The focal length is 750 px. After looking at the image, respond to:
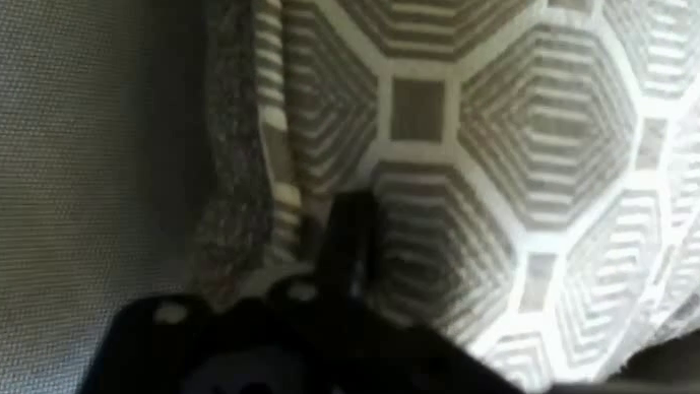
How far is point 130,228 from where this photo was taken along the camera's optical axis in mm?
227

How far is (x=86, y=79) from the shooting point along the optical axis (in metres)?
0.219

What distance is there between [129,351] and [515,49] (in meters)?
0.101

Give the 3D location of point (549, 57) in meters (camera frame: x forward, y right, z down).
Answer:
(0.162, 0.045, -0.031)

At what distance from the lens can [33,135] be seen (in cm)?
20.8

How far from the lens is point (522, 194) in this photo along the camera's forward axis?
163mm

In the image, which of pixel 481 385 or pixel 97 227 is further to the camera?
pixel 97 227

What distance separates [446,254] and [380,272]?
0.048 ft

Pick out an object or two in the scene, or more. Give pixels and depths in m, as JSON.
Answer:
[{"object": "tan pillow", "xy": [546, 54], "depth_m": 0.162}]

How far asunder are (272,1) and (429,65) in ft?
0.118

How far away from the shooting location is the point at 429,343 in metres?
0.097

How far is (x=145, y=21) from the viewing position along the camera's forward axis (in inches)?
9.14

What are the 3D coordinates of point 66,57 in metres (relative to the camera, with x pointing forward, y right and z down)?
(0.215, -0.079, -0.039)

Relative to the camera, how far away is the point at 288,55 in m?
0.161

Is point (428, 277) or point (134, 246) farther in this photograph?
point (134, 246)

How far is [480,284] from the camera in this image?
0.161 metres

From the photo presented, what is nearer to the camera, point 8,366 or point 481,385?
point 481,385

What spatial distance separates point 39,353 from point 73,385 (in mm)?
14
